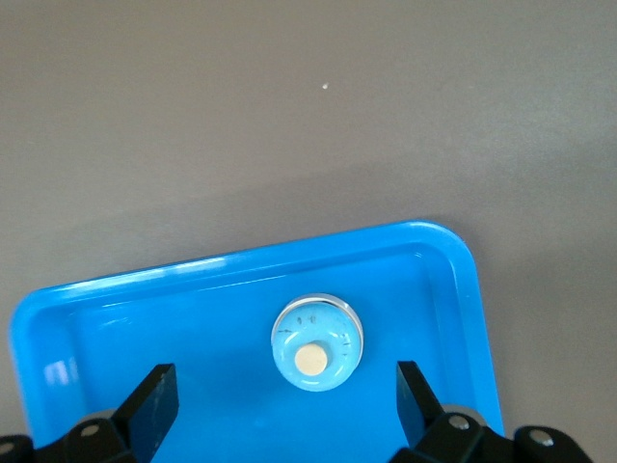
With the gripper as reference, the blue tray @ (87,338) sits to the left.
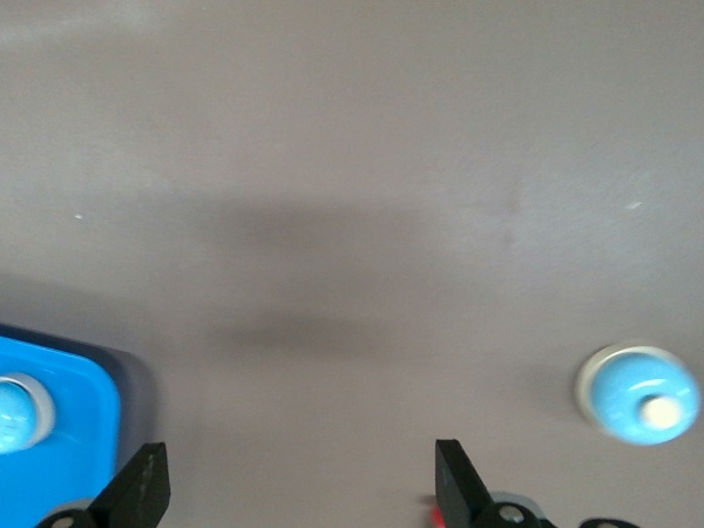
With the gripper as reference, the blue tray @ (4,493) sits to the left.
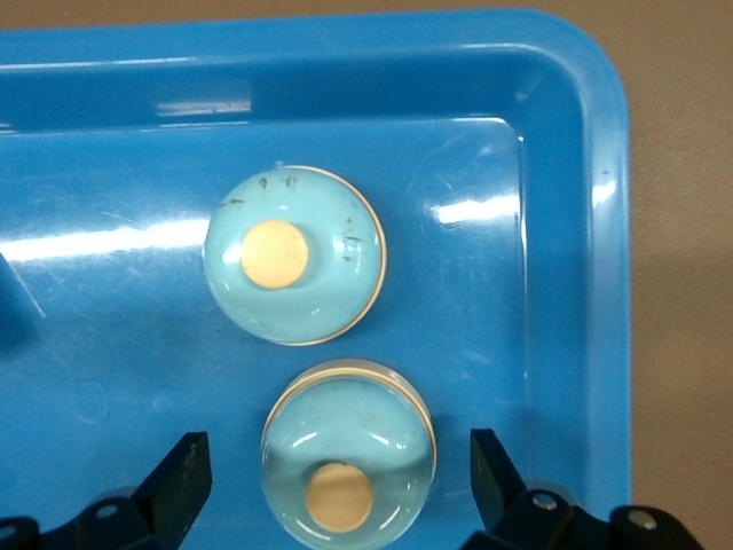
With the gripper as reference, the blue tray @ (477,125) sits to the right.
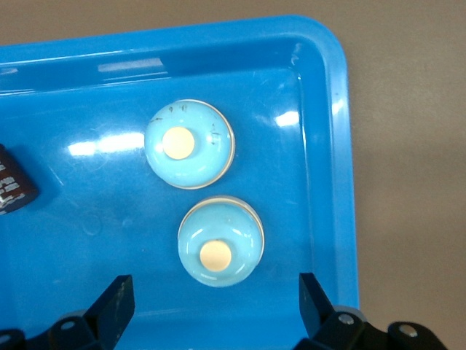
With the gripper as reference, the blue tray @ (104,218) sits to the left.
